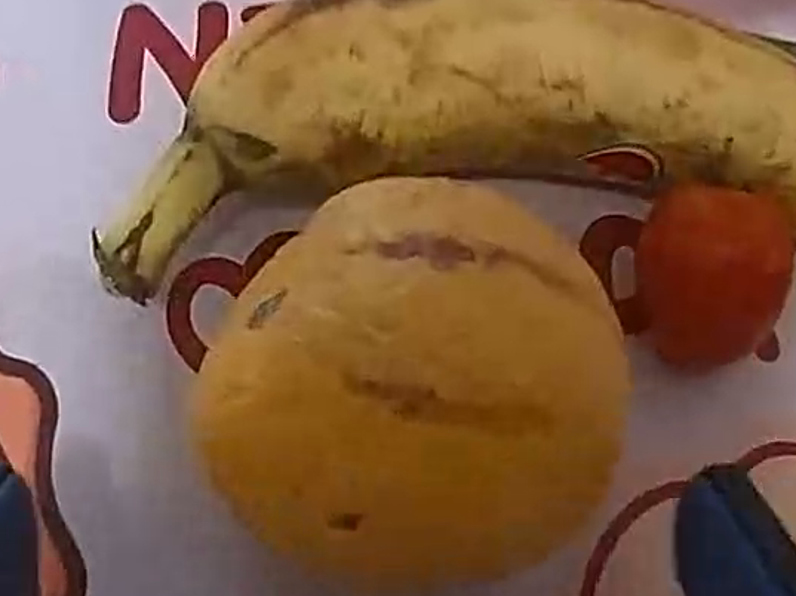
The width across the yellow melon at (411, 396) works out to five centimetres.
